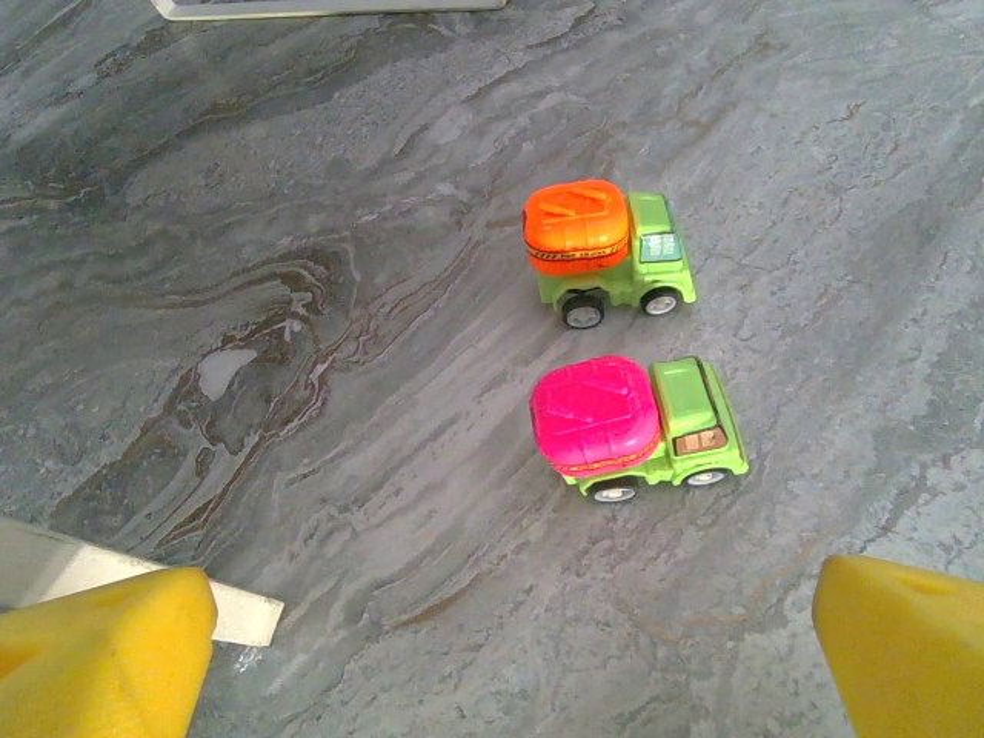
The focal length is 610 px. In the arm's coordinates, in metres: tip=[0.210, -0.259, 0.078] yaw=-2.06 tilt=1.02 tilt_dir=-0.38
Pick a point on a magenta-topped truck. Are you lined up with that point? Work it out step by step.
Magenta-topped truck: pixel (623, 418)
Going straight down, the gripper lands at: (555, 652)
Gap right in the image ≈ 0.021 m
Gap up in the image ≈ 0.043 m
Image right, in the arm's axes = (cos(yaw), sin(yaw)) = (cos(-2.06), sin(-2.06)) = (-0.470, -0.883)
Image up, in the arm's axes = (-sin(yaw), cos(yaw)) = (0.883, -0.470)
Move = gap right × image right + gap up × image up = 0.021 × (-0.470, -0.883) + 0.043 × (0.883, -0.470) = (0.028, -0.039) m
Target = tip + move = (0.210, -0.259) + (0.028, -0.039) = (0.238, -0.298) m
Length of the move = √(0.028² + (-0.039)²) = 0.048 m
Lined up (within 0.02 m)? 0.048 ≥ 0.02, so no
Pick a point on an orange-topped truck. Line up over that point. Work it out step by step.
Orange-topped truck: pixel (592, 246)
Going straight down, the gripper lands at: (555, 652)
Gap right in the image ≈ 0.018 m
Gap up in the image ≈ 0.096 m
Image right, in the arm's axes = (cos(yaw), sin(yaw)) = (cos(-2.06), sin(-2.06)) = (-0.470, -0.883)
Image up, in the arm's axes = (-sin(yaw), cos(yaw)) = (0.883, -0.470)
Move = gap right × image right + gap up × image up = 0.018 × (-0.470, -0.883) + 0.096 × (0.883, -0.470) = (0.076, -0.061) m
Target = tip + move = (0.210, -0.259) + (0.076, -0.061) = (0.286, -0.320) m
Length of the move = √(0.076² + (-0.061)²) = 0.097 m
Lined up before the move (within 0.02 m)? 0.097 ≥ 0.02, so no
